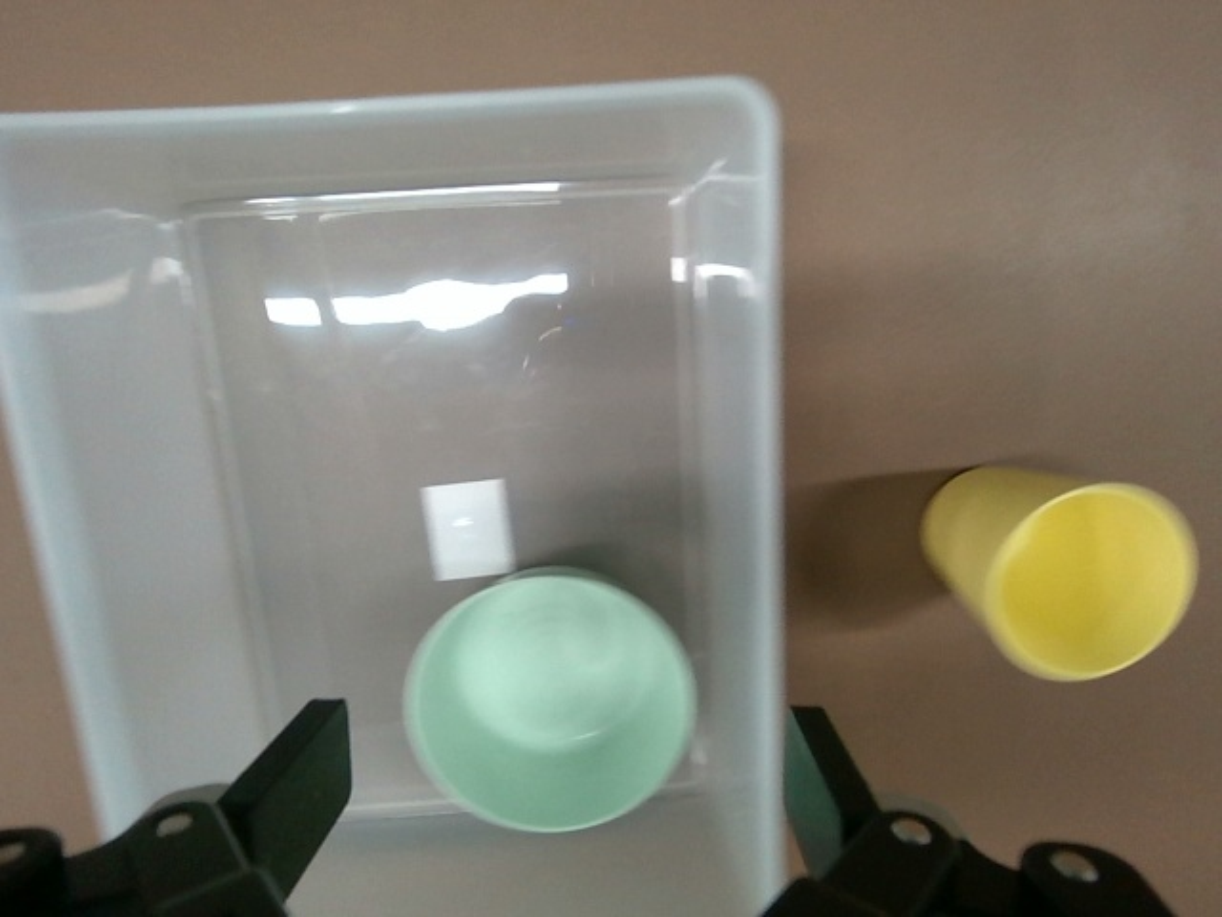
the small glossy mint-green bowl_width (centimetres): 12.2
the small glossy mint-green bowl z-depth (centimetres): 36.6
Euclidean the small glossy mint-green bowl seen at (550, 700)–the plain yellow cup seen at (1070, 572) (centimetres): 25.0
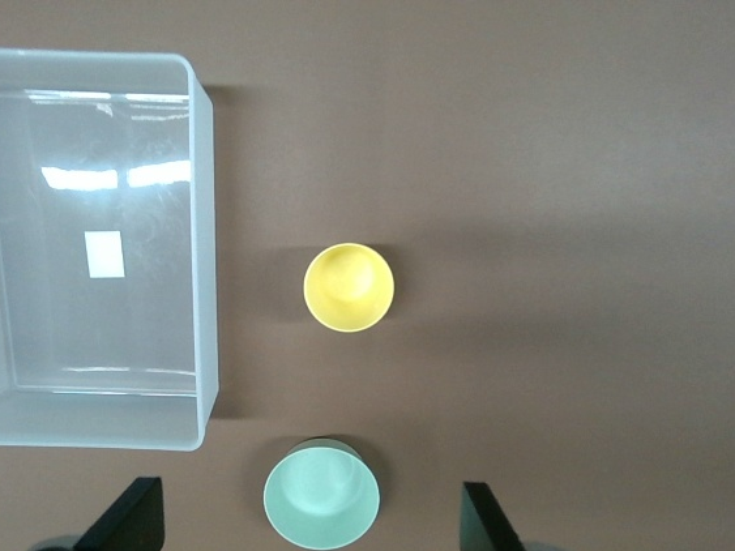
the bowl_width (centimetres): 11.7
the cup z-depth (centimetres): 51.3
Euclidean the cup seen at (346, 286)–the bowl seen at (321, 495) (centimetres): 23.9
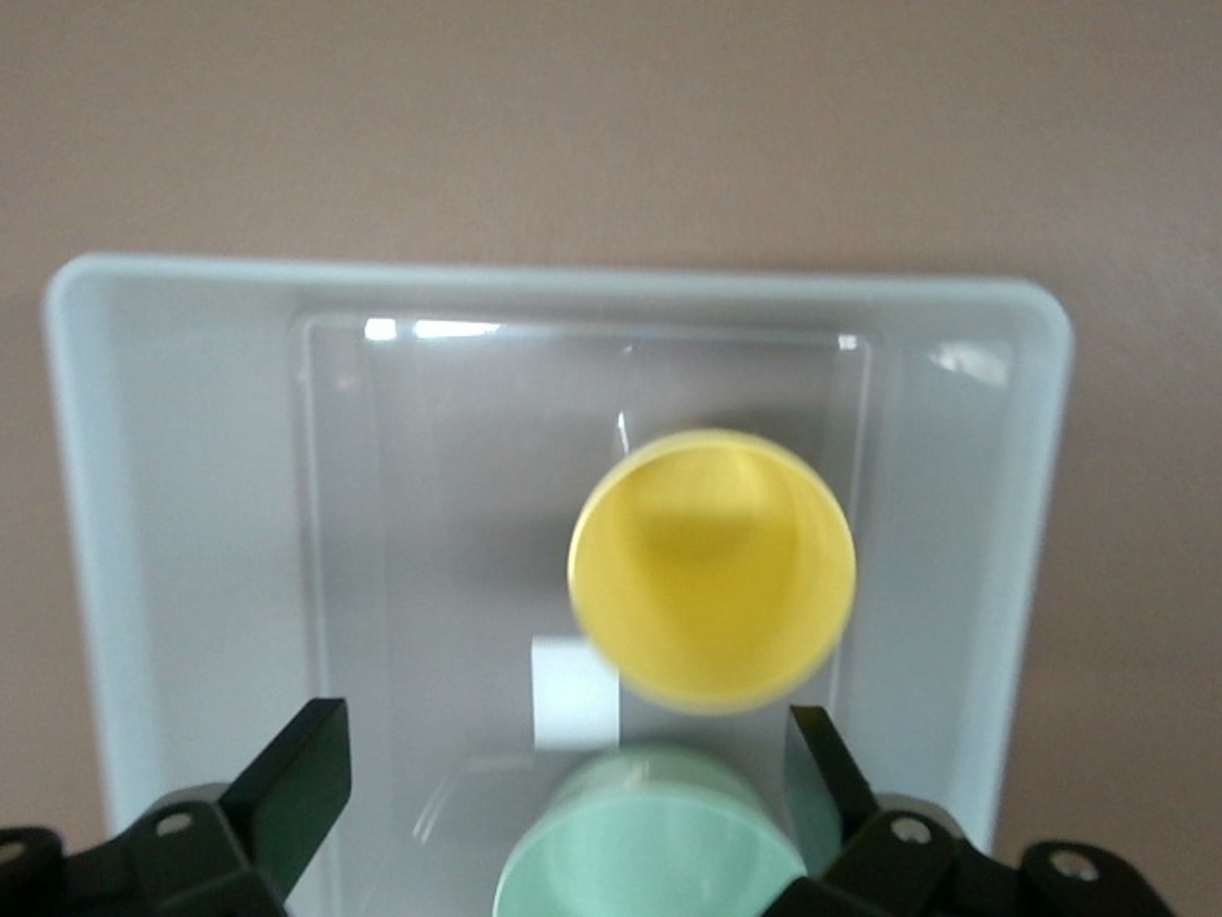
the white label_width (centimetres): 3.7
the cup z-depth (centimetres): 27.5
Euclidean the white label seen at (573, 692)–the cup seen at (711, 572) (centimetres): 8.3
